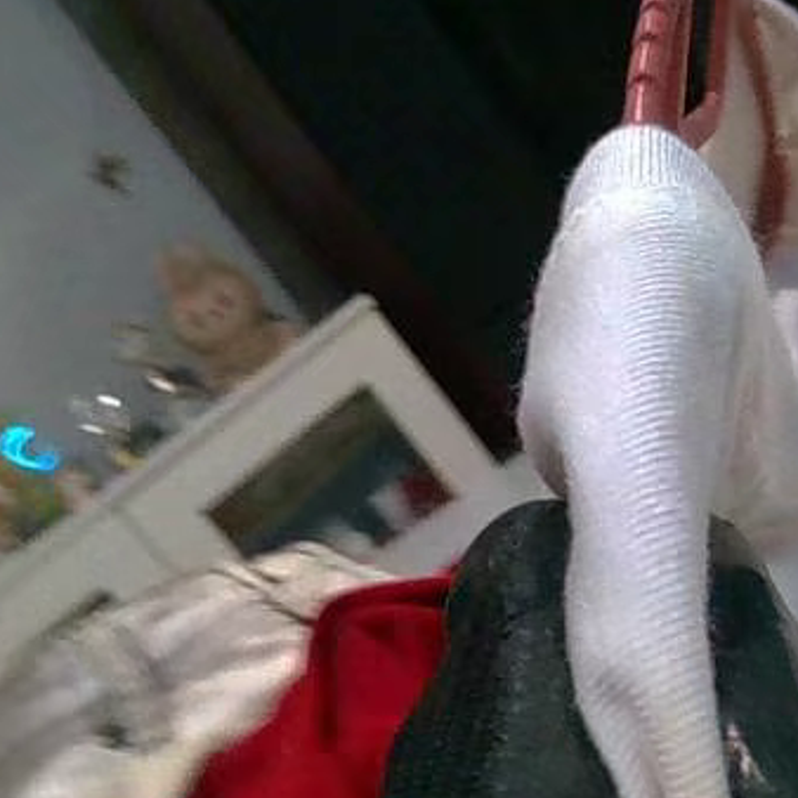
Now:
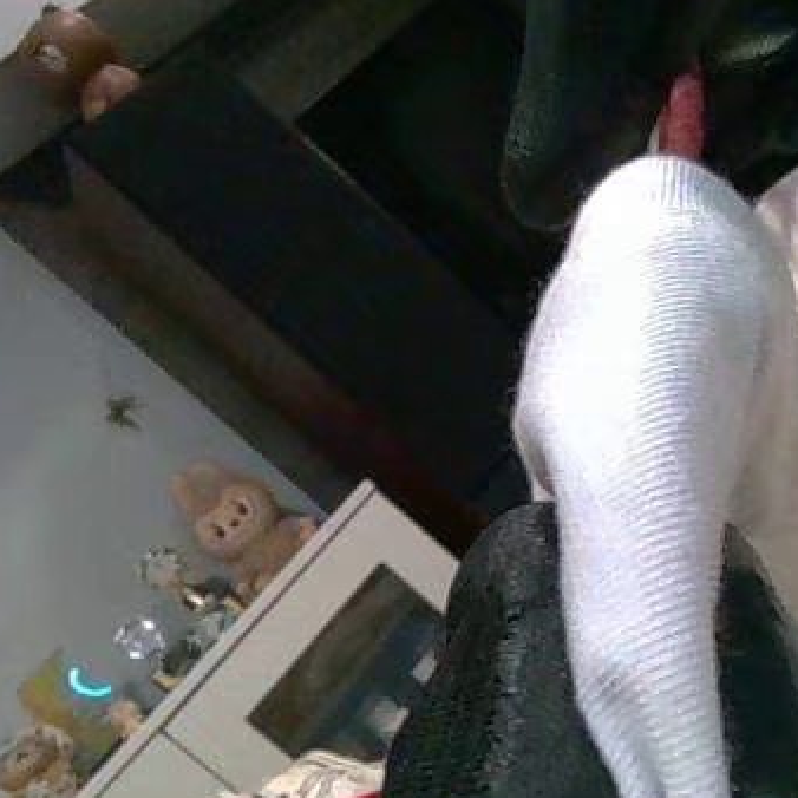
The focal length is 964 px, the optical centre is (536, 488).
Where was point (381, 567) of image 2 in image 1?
[364, 390]
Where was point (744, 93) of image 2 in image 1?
moved
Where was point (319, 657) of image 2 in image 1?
[284, 464]
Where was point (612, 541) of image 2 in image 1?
moved
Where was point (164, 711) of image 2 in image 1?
[116, 489]
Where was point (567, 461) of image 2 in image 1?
moved
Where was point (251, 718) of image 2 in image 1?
[208, 512]
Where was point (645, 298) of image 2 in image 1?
moved
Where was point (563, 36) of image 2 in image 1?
moved
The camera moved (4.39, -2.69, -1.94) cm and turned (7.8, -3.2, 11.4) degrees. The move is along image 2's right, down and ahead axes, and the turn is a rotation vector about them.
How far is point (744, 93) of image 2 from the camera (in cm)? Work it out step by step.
Match in image 1: it moved, so can't triangulate
Depth ≈ 12.0 cm
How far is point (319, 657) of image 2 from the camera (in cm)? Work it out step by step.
Match in image 1: (284, 464)
Lens distortion: small
With the camera's turn undone = (284, 464) rotated by (-7.8, 3.2, -11.4) degrees = (352, 639)
Shift in x = 352 - 319 = 33 px
Pixels from centre = 352 - 536 = -184 px
Depth = (focal length · move right - pixels from centre · move ahead) / shift = (964 · 4.39 - (-184) · (-1.94)) / 33 = (4231.96 - 356.96) / 33 = 3875 / 33 = 117.4 cm
